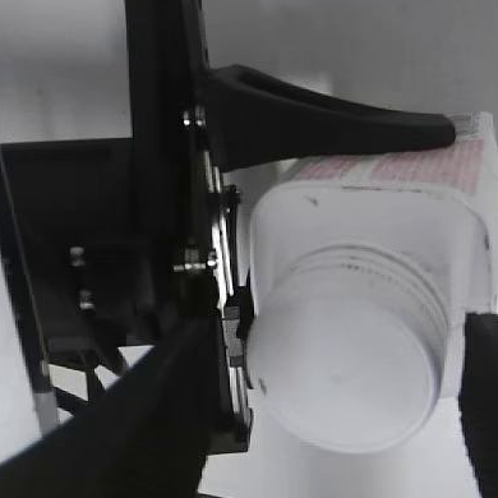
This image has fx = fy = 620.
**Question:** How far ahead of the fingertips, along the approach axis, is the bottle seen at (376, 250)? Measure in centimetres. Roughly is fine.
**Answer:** The approach depth from the fingertips to the bottle seen at (376, 250) is about 2 centimetres.

